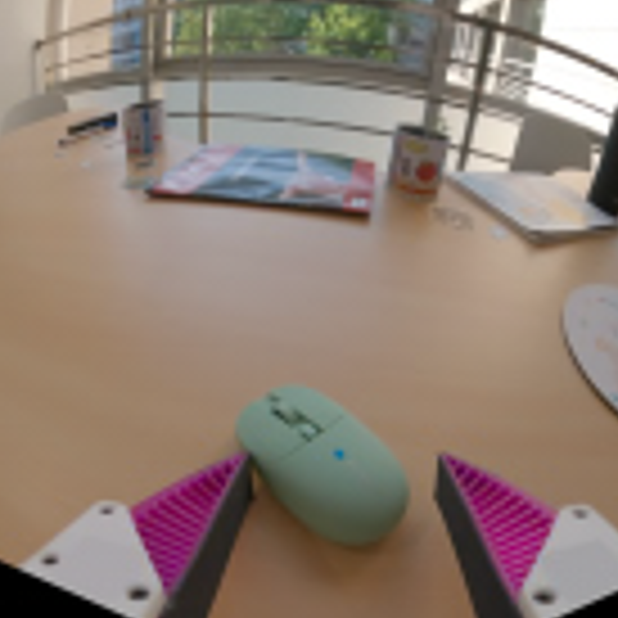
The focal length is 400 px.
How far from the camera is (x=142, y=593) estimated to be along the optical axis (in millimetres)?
64

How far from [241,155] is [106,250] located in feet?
0.94

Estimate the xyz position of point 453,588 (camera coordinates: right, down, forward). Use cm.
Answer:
(6.8, 13.9, 14.9)

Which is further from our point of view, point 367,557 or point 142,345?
point 142,345

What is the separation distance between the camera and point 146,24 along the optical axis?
1609 mm

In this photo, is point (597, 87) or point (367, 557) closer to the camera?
point (367, 557)

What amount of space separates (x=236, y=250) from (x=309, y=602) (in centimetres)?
30.0

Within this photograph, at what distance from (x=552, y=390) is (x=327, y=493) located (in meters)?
0.20

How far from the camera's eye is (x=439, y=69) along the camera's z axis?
144.0 centimetres

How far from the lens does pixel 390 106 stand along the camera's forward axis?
1.65 metres

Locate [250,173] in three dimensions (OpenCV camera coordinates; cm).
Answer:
(-8.1, -18.2, 50.7)

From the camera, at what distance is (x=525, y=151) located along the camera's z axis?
3.739ft

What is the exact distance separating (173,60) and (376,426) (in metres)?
2.26

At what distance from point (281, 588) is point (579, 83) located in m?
2.09

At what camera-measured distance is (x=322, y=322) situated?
297mm

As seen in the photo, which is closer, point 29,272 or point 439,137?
point 29,272

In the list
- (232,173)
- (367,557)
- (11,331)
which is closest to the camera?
(367,557)

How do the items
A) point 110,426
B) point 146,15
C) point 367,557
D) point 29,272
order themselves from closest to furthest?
point 367,557
point 110,426
point 29,272
point 146,15

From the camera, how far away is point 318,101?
1.73 metres

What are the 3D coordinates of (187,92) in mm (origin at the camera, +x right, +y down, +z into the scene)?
(-693, -1184, 1863)

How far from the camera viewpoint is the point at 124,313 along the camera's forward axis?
292 mm

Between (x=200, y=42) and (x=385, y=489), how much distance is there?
7.019ft

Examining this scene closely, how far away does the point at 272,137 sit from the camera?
1903 millimetres
